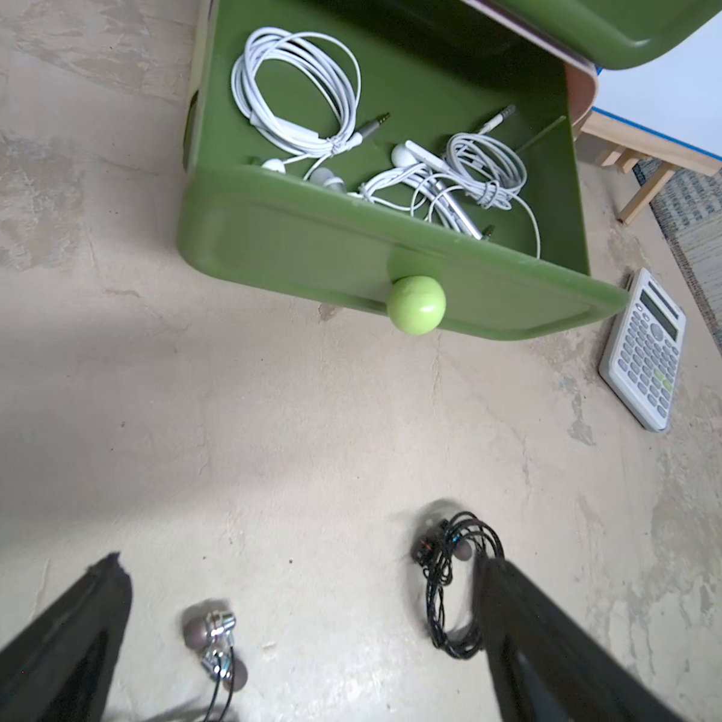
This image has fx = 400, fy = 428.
the calculator left/right of gripper ... Right
gripper advance to level with the light-green knob ... 87 mm
the light-green knob lateral position vs fingertips ... 42 mm right
approach-axis distance from fingertips to the calculator ... 282 mm
gripper line to the light-green knob, vertical (wrist cam) ... 32 mm up
